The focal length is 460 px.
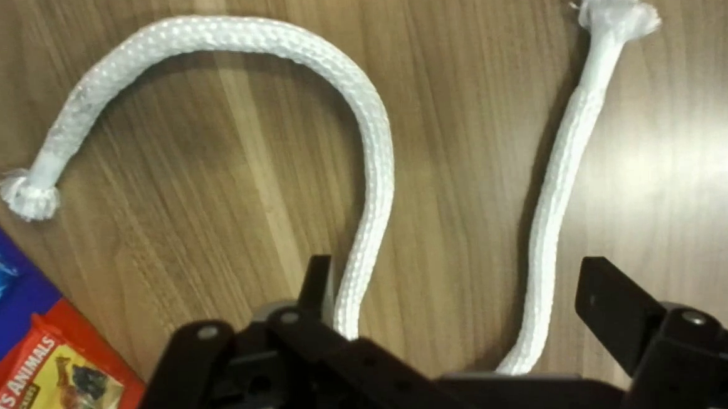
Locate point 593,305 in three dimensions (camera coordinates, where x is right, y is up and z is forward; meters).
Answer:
(0.075, -0.033, 0.149)

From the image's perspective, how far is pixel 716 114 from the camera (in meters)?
0.21

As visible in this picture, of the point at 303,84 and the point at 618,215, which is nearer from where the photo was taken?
the point at 303,84

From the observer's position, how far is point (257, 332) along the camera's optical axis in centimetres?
11.6

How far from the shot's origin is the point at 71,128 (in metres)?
0.21

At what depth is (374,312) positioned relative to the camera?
0.26m

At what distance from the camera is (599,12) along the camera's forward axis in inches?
7.48

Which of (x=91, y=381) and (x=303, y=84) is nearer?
(x=303, y=84)

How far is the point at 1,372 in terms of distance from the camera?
0.20m

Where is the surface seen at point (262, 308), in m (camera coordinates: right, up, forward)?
(-0.051, -0.053, 0.233)

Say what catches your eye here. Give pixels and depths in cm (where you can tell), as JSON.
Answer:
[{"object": "rope", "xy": [378, 163]}, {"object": "box", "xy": [49, 315], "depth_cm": 23.2}]

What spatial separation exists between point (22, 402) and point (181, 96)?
15.1 centimetres

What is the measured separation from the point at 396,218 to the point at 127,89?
0.14 m

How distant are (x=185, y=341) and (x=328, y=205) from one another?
0.13 m

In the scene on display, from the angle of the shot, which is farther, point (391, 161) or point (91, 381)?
point (91, 381)

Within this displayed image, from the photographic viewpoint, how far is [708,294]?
0.25m

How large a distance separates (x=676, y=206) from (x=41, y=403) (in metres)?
0.32

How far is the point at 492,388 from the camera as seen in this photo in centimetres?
9.2
